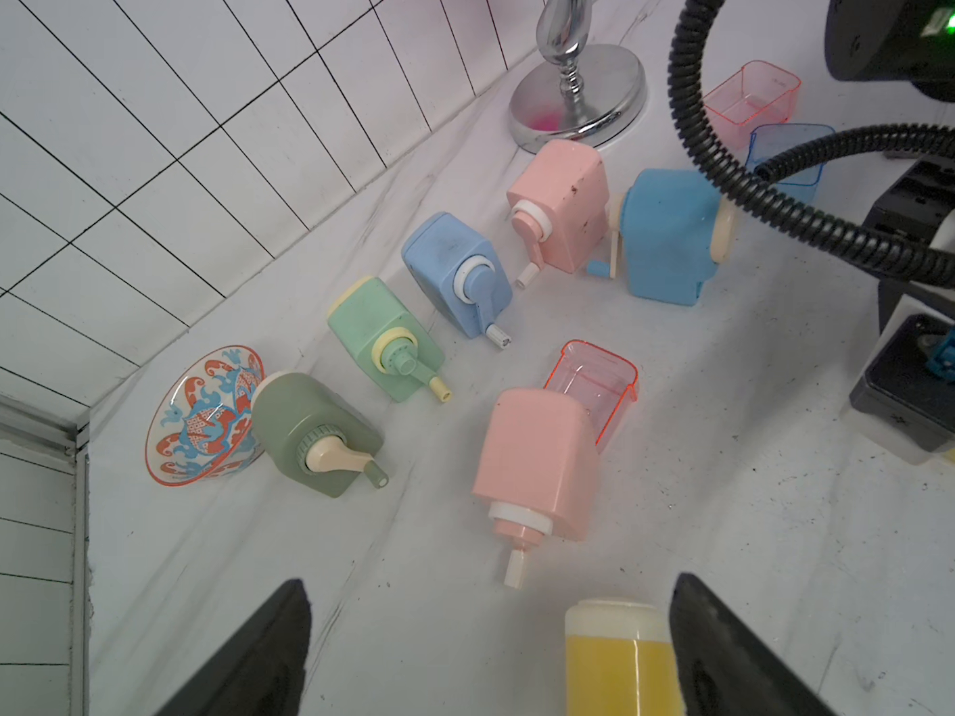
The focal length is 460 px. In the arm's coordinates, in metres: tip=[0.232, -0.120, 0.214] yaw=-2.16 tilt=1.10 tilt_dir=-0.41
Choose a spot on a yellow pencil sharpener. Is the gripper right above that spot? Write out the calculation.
Yellow pencil sharpener: at (622, 675)
Where the gripper would land: (568, 633)
Error right in the image: about 0.020 m
Error up in the image: about -0.013 m
Image right, in the arm's axes = (cos(yaw), sin(yaw)) = (cos(-2.16), sin(-2.16)) = (-0.556, -0.831)
Image up, in the arm's axes = (-sin(yaw), cos(yaw)) = (0.831, -0.556)
Move = error right * image right + error up * image up = 0.020 * (-0.556, -0.831) + (-0.013) * (0.831, -0.556) = (-0.022, -0.009) m
Goal = tip + move = (0.232, -0.120) + (-0.022, -0.009) = (0.210, -0.129) m
Length of the move = sqrt((-0.022)^2 + (-0.009)^2) = 0.024 m
Lined up (within 0.02 m)? 0.024 >= 0.02, so no
